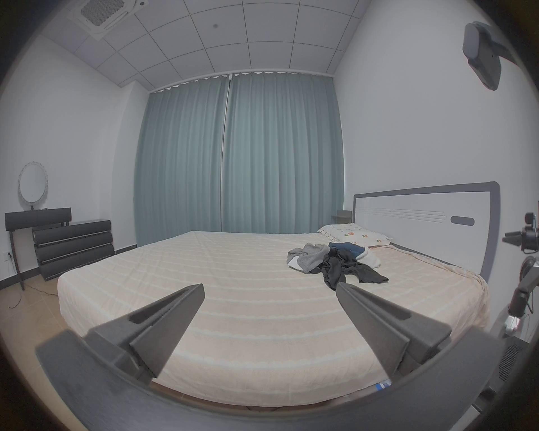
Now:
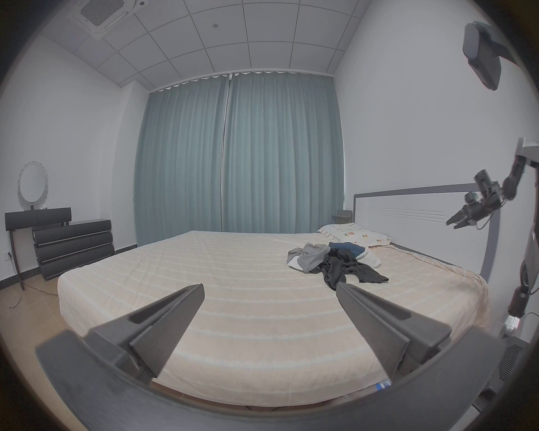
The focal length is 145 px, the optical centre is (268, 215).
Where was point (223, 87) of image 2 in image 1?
[223, 88]
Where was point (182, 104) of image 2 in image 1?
[182, 104]
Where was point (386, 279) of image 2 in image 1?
[386, 280]
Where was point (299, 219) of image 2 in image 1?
[299, 219]
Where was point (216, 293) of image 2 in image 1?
[216, 293]
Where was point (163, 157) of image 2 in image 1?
[163, 158]
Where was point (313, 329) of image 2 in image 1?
[313, 329]
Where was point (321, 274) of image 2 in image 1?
[321, 275]
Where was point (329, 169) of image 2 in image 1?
[329, 169]
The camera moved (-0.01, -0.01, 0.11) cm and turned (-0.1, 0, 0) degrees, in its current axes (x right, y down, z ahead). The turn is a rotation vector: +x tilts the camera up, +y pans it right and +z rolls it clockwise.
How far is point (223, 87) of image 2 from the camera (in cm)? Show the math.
Same point in image 1: (223, 88)
Lens distortion: too large to triangulate
Estimated depth: about 178.5 cm
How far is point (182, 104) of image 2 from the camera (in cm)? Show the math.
Same point in image 1: (182, 104)
Lens distortion: too large to triangulate
Estimated depth: about 180.4 cm
